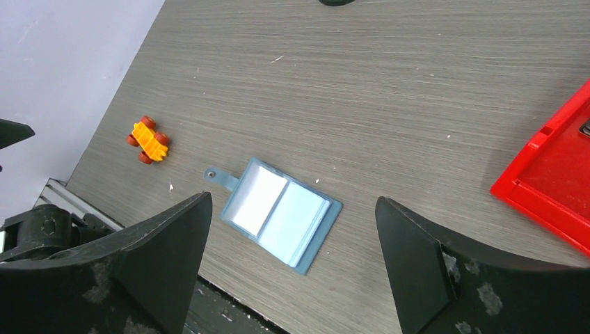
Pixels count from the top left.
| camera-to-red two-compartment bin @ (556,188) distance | 11.6 inches. |
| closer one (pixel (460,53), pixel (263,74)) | Pixel (460,53). |
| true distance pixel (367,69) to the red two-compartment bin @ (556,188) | 10.5 inches. |
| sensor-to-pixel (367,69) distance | 17.2 inches. |
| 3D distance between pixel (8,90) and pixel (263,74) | 20.8 inches. |
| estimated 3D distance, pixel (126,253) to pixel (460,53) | 17.0 inches. |
